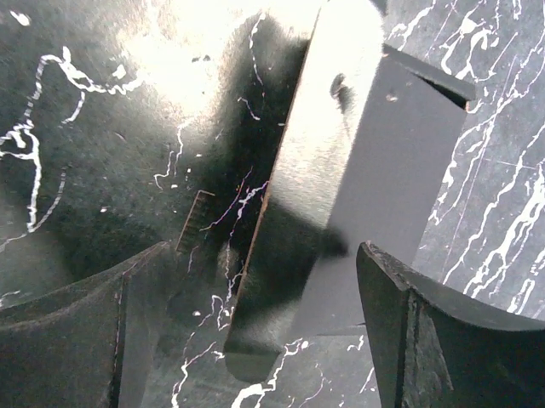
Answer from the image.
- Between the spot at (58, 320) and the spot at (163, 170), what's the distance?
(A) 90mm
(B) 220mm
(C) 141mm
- (A)
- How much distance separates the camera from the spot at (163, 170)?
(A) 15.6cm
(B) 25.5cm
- (A)
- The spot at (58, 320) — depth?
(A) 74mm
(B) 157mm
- (A)
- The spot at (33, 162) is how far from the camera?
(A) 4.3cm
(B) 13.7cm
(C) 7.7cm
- (B)
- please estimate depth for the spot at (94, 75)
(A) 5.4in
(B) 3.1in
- (A)
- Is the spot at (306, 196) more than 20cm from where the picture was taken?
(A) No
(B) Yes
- (A)
